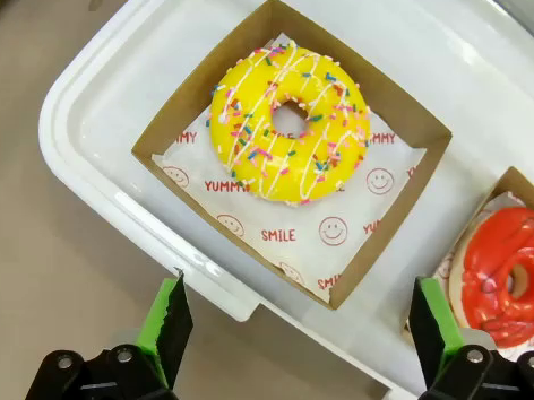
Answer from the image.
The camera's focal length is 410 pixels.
1. Passing an item from the spot of the yellow donut at (x=302, y=170) to the spot of the red glazed donut at (x=508, y=267), which image direction does it move: left or right?
right
2. Shove the red glazed donut at (x=508, y=267) toward the yellow donut at (x=302, y=170): does it go right or left in this picture?
left
